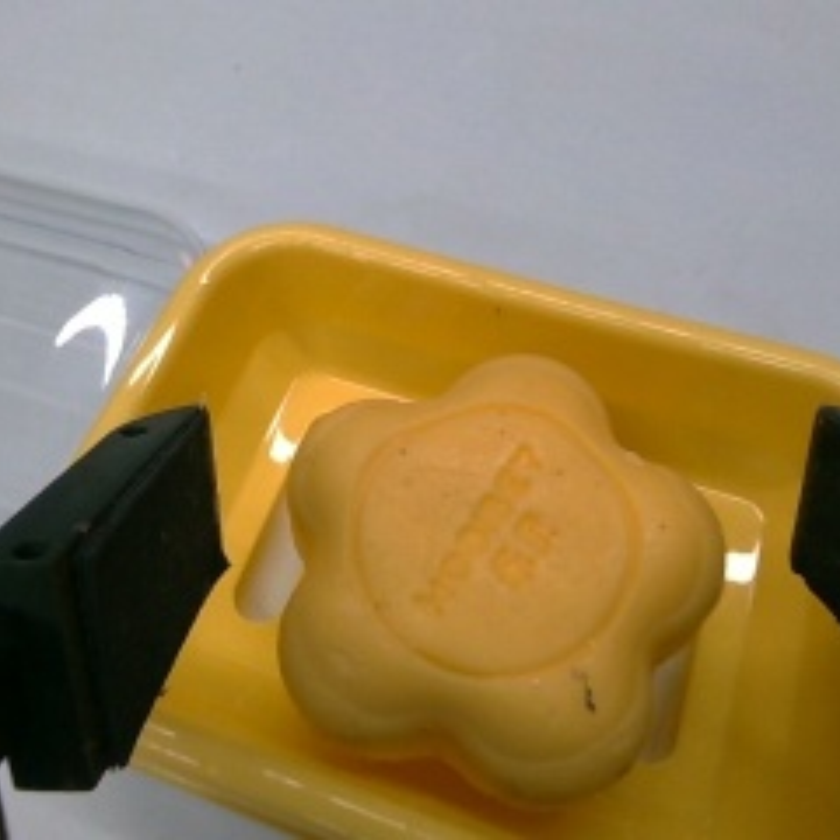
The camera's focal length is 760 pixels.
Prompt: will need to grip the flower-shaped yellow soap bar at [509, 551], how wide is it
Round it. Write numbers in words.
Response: Six centimetres.

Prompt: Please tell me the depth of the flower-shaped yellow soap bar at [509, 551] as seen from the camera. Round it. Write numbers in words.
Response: Ten centimetres.

